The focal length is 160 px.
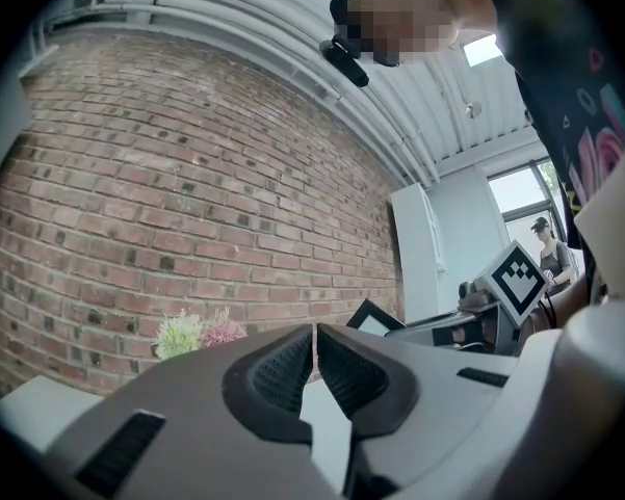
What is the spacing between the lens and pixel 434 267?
3.195ft

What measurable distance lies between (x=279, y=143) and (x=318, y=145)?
333 millimetres

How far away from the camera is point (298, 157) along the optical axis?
765 millimetres

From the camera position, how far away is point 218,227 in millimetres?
464

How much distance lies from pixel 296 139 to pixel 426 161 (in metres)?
1.87

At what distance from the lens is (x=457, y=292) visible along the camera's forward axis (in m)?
1.70

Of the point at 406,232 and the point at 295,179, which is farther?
the point at 406,232

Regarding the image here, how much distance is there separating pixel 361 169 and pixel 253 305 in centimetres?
129.3

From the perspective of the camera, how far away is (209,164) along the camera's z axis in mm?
468

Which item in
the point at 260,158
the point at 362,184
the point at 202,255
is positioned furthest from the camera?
the point at 362,184

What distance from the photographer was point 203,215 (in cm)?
43.7

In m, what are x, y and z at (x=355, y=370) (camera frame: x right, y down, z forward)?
(0.020, 0.059, 0.064)

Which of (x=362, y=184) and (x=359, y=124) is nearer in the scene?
(x=362, y=184)

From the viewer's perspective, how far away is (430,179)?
2003 mm

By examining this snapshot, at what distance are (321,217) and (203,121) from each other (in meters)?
0.70

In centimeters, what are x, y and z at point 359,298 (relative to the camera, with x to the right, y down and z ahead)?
(26.3, 27.7, 84.7)

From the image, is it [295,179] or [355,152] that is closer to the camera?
[295,179]

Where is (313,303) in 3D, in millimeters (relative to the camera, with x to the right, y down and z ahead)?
(4, 224, 642)

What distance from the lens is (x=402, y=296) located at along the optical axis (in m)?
1.27

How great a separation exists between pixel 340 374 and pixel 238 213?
1.819ft

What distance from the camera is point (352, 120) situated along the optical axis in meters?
1.29

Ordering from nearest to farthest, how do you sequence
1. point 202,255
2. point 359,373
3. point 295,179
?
point 359,373
point 202,255
point 295,179

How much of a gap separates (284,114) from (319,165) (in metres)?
0.40
